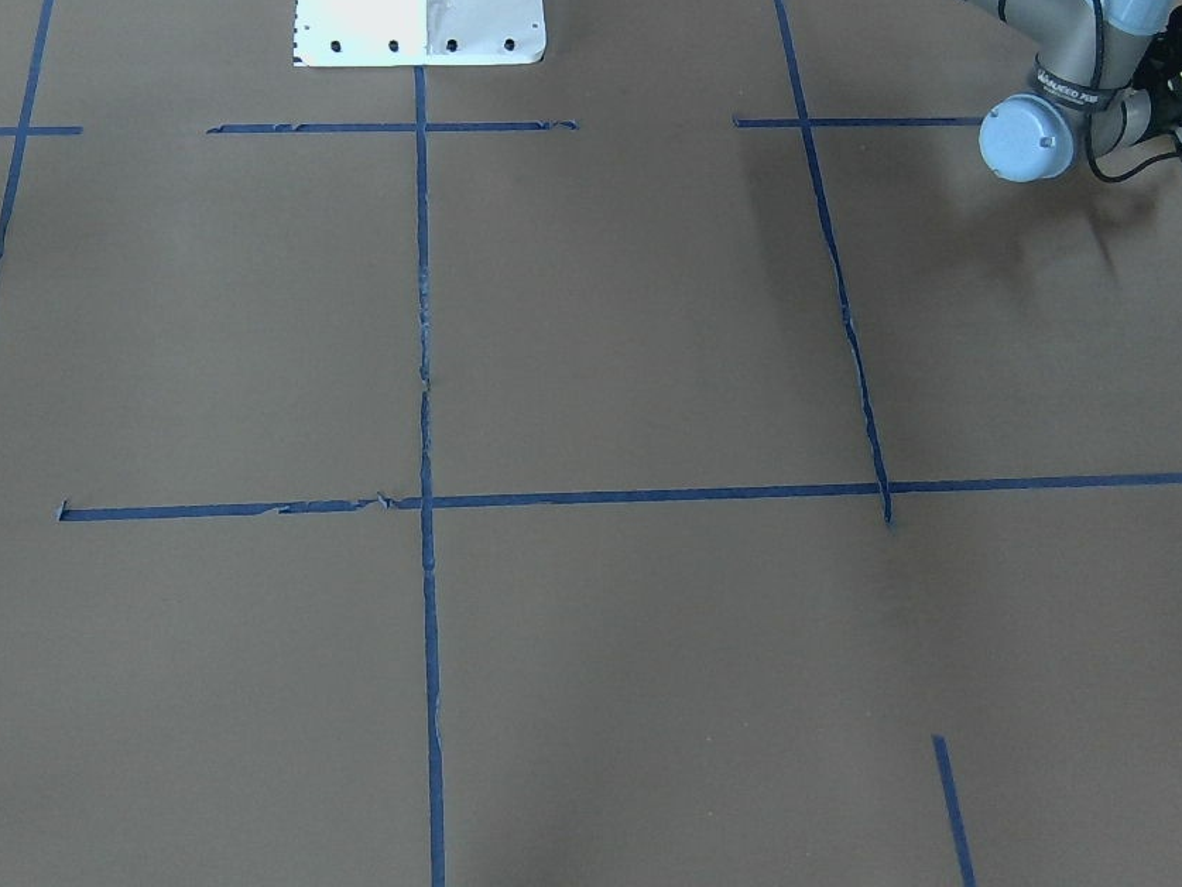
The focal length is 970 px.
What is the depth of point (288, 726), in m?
0.757
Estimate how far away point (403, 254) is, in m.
0.932
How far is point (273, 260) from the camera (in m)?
0.925
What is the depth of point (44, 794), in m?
0.730
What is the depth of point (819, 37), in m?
1.069
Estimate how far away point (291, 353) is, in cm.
88.6
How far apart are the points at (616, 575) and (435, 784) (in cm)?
21.9
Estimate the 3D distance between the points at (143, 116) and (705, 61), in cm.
59.3
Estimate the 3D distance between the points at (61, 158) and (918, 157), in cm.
87.0
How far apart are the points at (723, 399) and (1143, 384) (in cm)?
40.5
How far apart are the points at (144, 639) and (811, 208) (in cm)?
73.5
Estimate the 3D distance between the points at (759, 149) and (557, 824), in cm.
67.6
